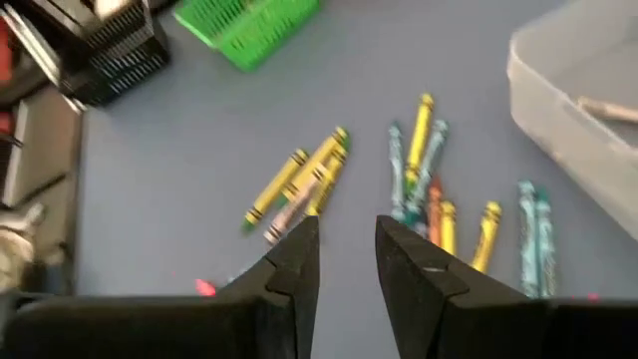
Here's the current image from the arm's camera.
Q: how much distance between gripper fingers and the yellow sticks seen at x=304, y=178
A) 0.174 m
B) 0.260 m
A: A)
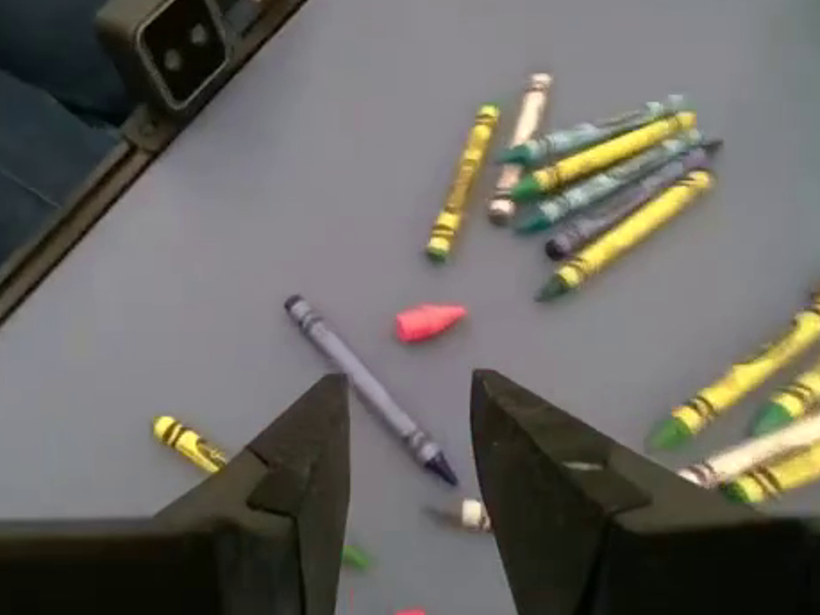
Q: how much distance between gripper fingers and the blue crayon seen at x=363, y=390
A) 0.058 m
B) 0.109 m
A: B)
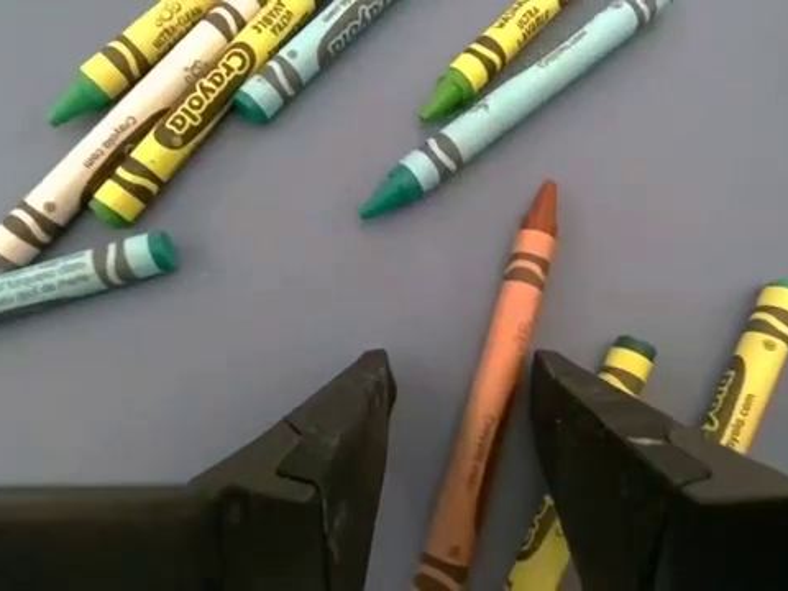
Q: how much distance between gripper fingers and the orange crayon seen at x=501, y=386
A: 0.009 m
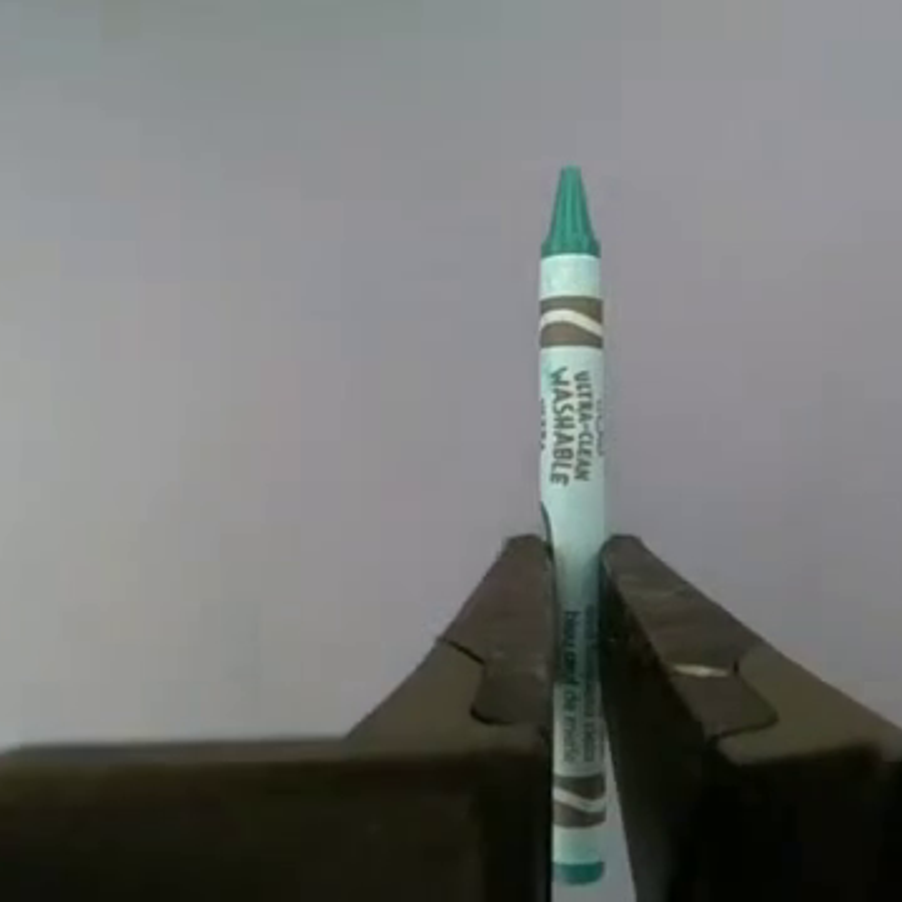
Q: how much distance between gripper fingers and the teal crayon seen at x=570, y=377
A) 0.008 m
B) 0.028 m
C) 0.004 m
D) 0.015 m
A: B)
